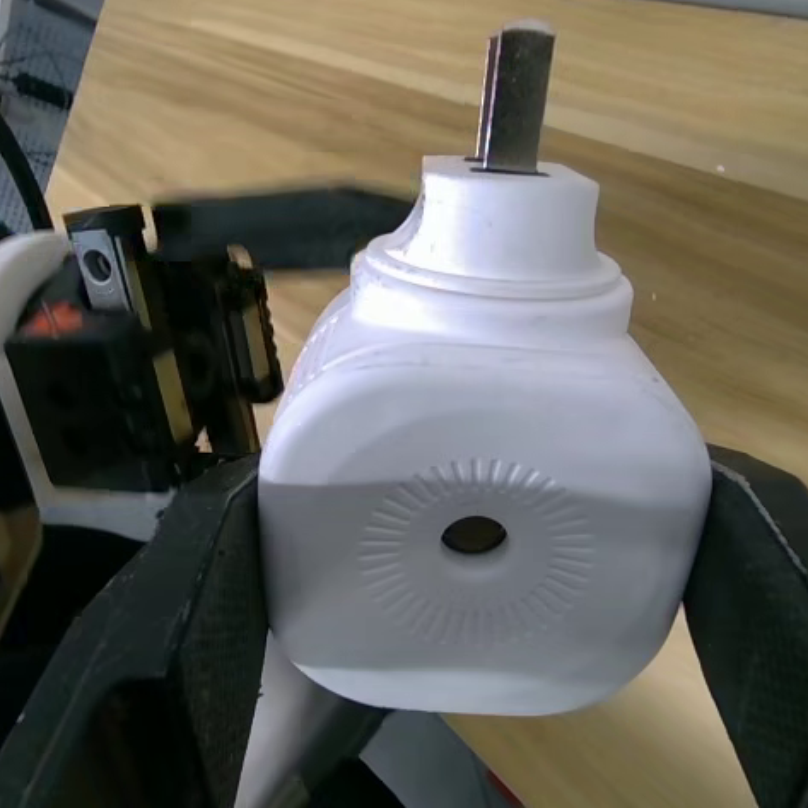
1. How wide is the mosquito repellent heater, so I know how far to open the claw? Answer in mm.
Roughly 52 millimetres.
